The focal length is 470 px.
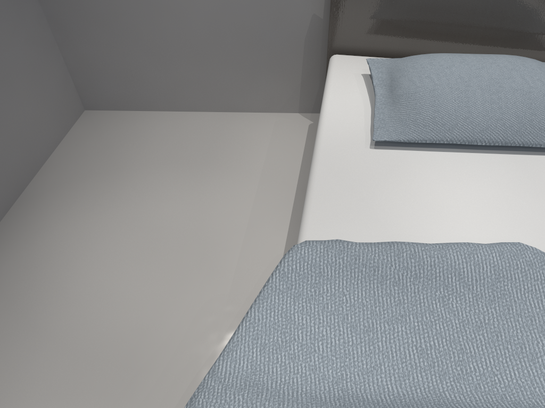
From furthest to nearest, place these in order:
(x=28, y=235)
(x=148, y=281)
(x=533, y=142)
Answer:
(x=28, y=235) > (x=148, y=281) > (x=533, y=142)

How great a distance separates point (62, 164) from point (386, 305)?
167cm

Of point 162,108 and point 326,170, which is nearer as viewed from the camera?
point 326,170

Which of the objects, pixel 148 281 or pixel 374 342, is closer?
pixel 374 342

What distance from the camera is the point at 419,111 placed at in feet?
5.02

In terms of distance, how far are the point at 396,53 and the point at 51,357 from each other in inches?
67.7

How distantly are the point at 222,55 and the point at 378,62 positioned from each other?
75cm

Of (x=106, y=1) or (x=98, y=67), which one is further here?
(x=98, y=67)

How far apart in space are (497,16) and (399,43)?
358 mm

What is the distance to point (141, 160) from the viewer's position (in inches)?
85.8

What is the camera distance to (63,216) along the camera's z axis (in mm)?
1979

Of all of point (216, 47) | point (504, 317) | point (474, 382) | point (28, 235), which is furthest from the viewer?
point (216, 47)

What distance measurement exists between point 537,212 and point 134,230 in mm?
1442

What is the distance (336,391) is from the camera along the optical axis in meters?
1.02

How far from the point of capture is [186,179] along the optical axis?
2.09 m

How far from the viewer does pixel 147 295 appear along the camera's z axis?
1.72 m

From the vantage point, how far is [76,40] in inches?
83.5

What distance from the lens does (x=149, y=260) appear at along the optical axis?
182cm

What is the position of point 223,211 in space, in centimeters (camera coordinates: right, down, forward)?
(-21, 3, 197)

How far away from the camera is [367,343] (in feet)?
3.62

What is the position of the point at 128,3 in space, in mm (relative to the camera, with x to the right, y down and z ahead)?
(-604, -840, 1974)

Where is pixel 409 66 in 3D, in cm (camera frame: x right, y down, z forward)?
(47, -47, 163)

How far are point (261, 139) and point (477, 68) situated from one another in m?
1.01
